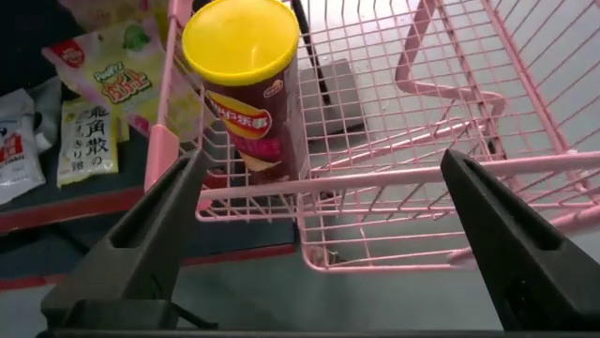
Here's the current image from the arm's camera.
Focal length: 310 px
<question>Which is farther from the spot the photo was taken from, pixel <30, 201> or pixel <192, 317>?</question>
<answer>pixel <192, 317></answer>
<question>Estimate how far from the lens pixel <268, 312> is. [inches]</question>
<answer>approximately 34.7 inches</answer>
<question>depth check: pixel <115, 87> vs pixel <284, 99>, which is farther</question>
<answer>pixel <115, 87></answer>
<question>Figure out whether pixel <142, 46> or pixel <287, 298> is nearer the camera.</question>
<answer>pixel <142, 46></answer>
